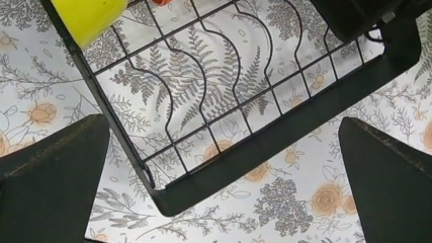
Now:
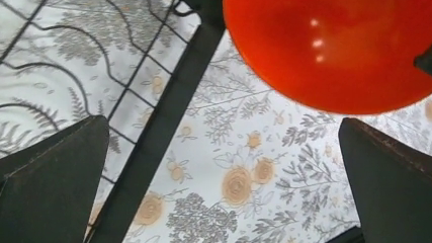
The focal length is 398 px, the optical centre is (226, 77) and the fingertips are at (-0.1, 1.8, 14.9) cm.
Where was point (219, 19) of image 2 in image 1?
[401, 59]
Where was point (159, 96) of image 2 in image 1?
[316, 91]
